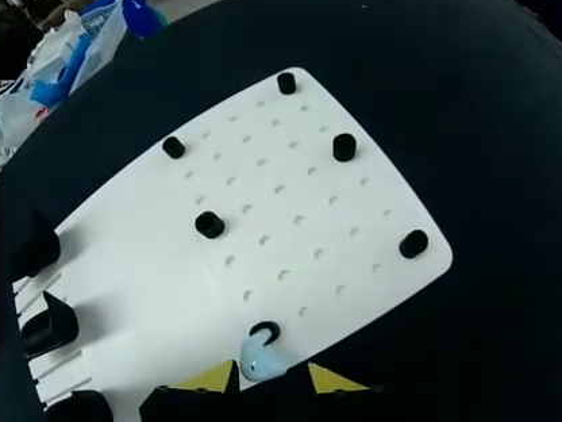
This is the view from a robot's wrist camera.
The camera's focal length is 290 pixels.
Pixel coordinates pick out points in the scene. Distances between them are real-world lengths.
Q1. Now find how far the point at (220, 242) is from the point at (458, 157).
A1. 5.8 inches.

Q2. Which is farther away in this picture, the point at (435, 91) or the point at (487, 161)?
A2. The point at (435, 91).

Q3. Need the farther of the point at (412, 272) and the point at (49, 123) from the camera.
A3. The point at (49, 123).

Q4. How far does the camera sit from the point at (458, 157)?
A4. 5.9 inches.

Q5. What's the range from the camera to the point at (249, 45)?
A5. 8.3 inches.

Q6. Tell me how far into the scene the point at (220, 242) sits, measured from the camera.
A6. 5.7 inches.

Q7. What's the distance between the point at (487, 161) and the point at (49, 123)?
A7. 16.6 inches.

